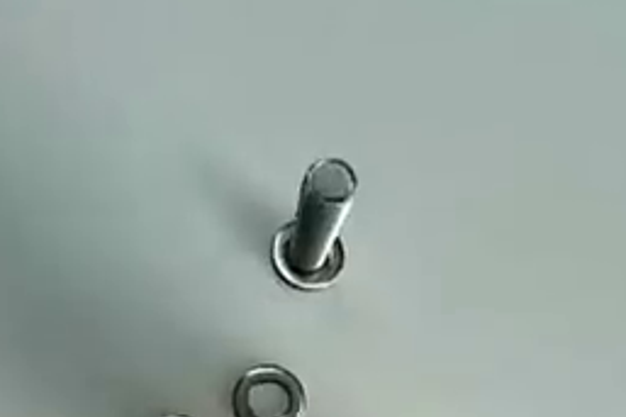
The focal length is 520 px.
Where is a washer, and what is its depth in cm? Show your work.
Position in the image: (266, 376)
Endpoints: (232, 399), (305, 399)
Apparent size = 305 - 232 = 73 px
True size ≈ 2.0 cm
Depth = focal length * true size / apparent size = 520 * 2.0 / 73 = 14.2 cm
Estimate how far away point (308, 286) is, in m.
0.14
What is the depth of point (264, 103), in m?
0.16
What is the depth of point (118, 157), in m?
0.15
